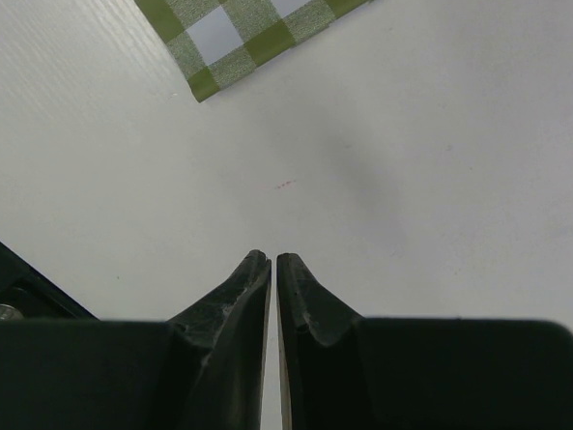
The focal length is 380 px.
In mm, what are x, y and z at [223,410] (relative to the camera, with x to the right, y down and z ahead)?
(-10, 31, 61)

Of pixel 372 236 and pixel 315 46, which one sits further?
pixel 372 236

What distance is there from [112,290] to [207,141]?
162 millimetres

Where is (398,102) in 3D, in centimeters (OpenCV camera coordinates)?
(7.1, -7.1, 24.0)

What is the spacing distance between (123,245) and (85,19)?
15.9cm

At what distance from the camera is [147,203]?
0.892 ft

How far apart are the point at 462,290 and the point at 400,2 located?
24.0 centimetres

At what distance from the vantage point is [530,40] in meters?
0.223

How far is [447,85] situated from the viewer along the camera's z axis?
0.235 metres

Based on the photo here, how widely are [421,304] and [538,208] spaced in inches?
4.81

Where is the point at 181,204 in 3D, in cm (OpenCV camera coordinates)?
(-7.6, -0.8, 27.3)

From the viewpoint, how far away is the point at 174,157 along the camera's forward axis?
25.3 centimetres

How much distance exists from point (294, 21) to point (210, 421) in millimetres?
198

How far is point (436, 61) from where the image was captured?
0.227 m

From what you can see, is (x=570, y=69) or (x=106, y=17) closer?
(x=106, y=17)

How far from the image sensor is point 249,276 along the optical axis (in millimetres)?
108

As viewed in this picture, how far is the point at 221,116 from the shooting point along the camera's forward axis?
240 millimetres

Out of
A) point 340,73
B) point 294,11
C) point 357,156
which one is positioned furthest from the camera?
point 357,156

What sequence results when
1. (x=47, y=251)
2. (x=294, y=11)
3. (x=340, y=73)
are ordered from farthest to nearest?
(x=47, y=251)
(x=340, y=73)
(x=294, y=11)

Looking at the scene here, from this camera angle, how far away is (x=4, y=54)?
0.213 metres

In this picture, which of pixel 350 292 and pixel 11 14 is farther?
pixel 350 292

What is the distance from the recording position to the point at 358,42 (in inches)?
8.63

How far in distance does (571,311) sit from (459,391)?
0.416m
